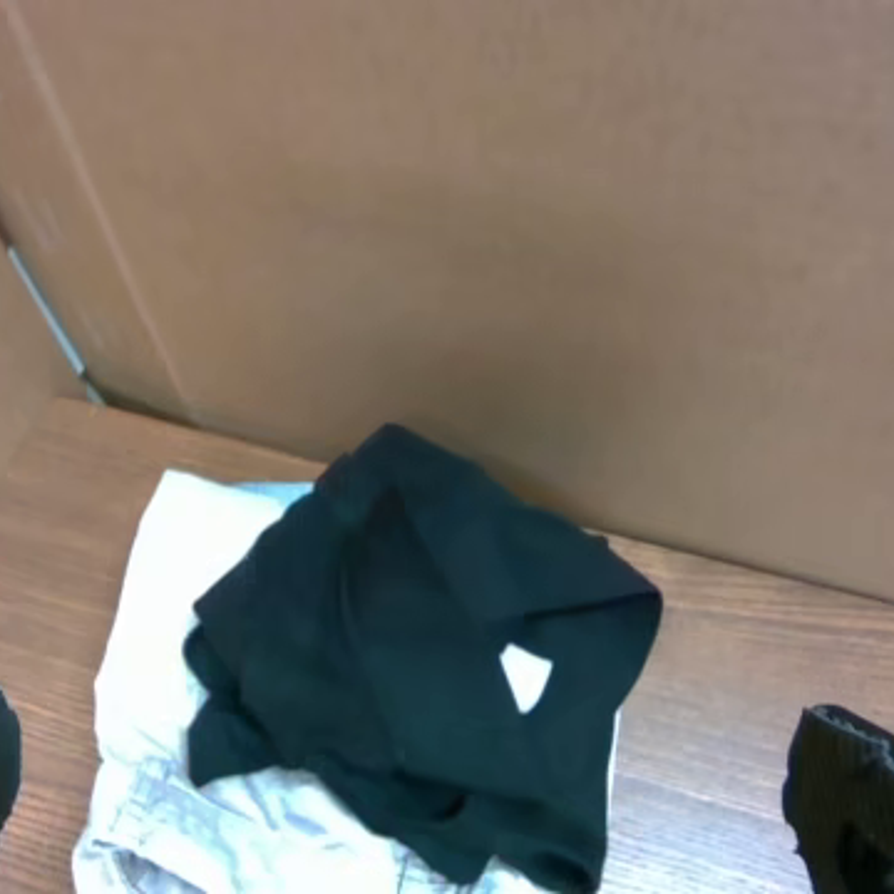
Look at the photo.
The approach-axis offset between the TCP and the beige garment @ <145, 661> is 10.5 in.
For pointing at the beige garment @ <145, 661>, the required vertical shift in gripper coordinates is down.
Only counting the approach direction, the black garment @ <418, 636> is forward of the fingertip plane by 9.0 in.
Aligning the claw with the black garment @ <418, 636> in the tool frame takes 0.2 in right and 6.8 in down.
